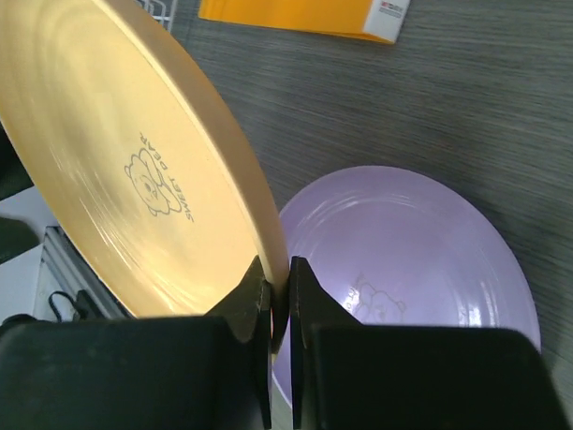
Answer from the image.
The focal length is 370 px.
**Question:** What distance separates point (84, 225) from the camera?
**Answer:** 23.7 centimeters

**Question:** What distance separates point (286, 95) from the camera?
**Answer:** 31.8 centimeters

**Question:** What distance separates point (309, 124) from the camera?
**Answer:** 30.0 centimeters

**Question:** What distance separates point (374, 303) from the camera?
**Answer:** 25.5 centimeters

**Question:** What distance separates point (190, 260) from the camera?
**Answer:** 20.0 centimeters

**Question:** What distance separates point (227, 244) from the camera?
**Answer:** 16.2 centimeters

